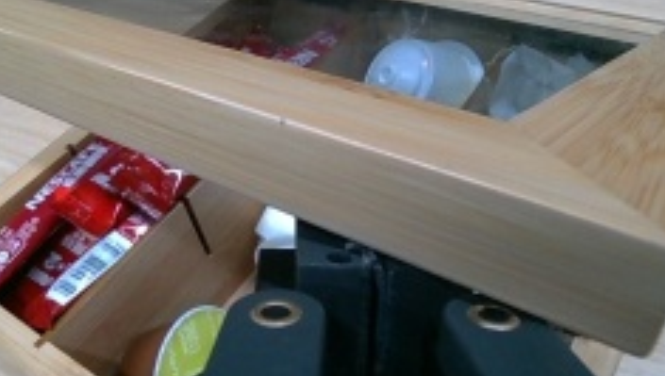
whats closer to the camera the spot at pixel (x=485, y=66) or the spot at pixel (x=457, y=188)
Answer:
the spot at pixel (x=457, y=188)
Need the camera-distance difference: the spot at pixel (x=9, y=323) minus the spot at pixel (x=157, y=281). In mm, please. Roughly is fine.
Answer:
-30 millimeters
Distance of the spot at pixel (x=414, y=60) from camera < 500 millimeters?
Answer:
yes
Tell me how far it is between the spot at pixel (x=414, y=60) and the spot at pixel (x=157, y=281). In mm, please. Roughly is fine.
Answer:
136 millimeters
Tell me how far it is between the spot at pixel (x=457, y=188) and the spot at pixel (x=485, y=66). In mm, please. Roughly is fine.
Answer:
203 millimeters
